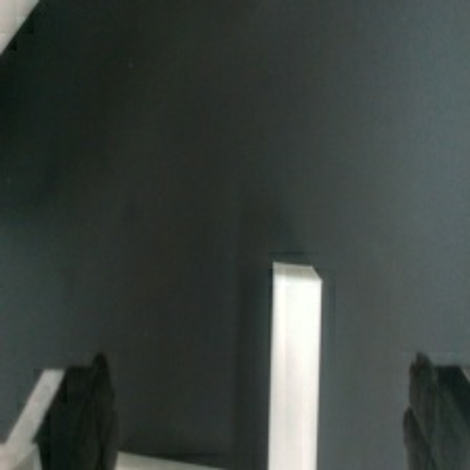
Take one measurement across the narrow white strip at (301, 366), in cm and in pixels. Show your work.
Real span: about 2.1 cm
Opposite edges: (272, 365), (318, 367)
Span in pixels = sqrt((318 - 272)^2 + (367 - 365)^2) = 46 px
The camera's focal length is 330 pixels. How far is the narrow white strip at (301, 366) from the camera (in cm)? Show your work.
Distance from the camera = focal length * real span / span in pixels = 330 * 2.1 / 46 = 15.1 cm
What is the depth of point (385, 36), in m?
0.170
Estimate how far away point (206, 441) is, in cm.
18.4
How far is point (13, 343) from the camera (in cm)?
19.2
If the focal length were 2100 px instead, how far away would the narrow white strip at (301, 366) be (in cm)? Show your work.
Distance from the camera = focal length * real span / span in pixels = 2100 * 2.1 / 46 = 95.9 cm
